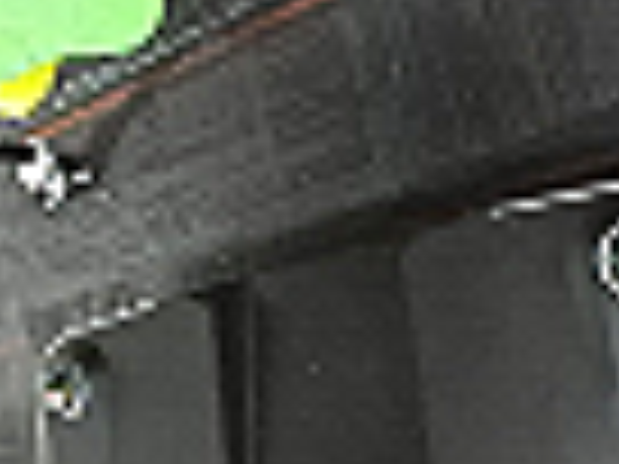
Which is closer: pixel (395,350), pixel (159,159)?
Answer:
pixel (395,350)
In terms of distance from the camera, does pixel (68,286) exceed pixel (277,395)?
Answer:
yes
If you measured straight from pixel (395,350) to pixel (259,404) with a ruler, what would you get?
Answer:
14.1 cm
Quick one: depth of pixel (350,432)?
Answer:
63.2 cm
